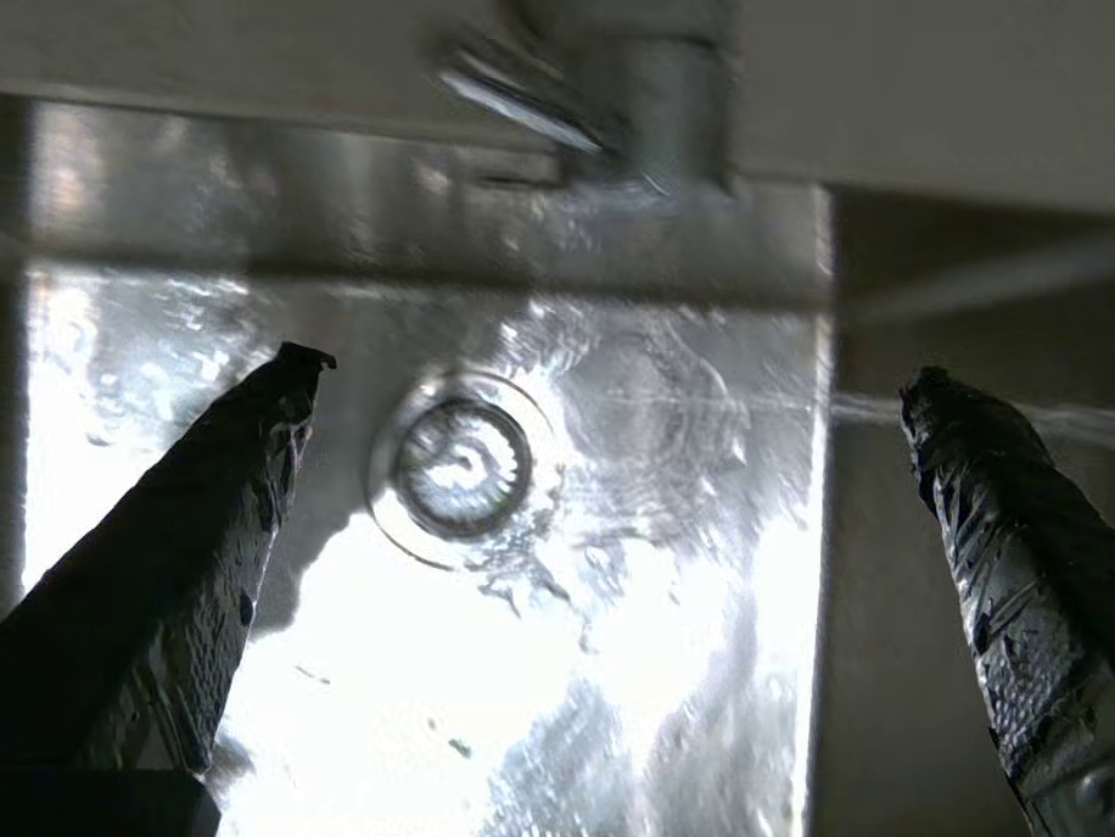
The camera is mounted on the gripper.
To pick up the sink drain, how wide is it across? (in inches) 4.4 in
